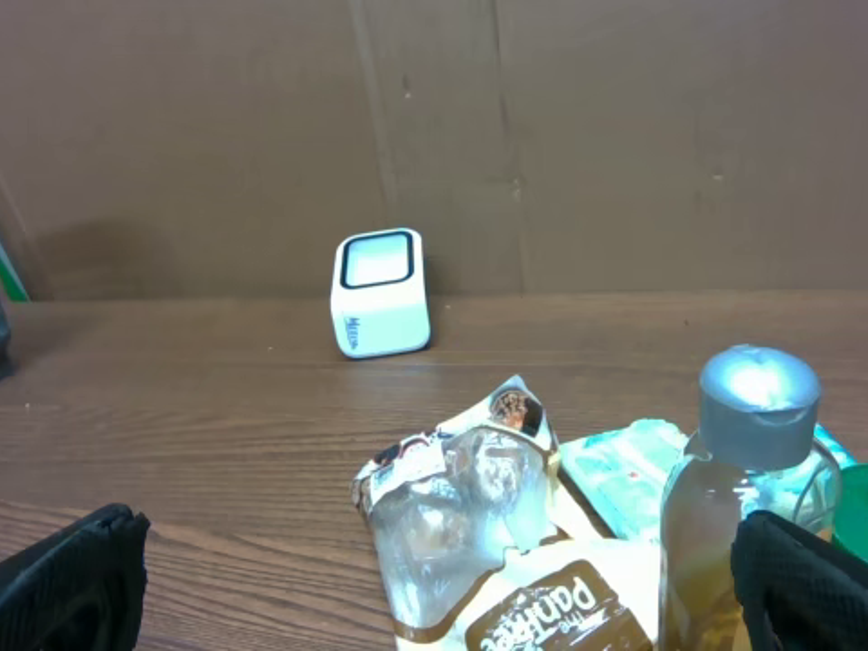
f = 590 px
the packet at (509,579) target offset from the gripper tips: 0.02 meters right, 0.15 meters down, 0.12 meters forward.
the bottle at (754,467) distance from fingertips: 0.11 meters.
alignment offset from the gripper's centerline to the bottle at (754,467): 0.09 meters right, 0.04 meters down.
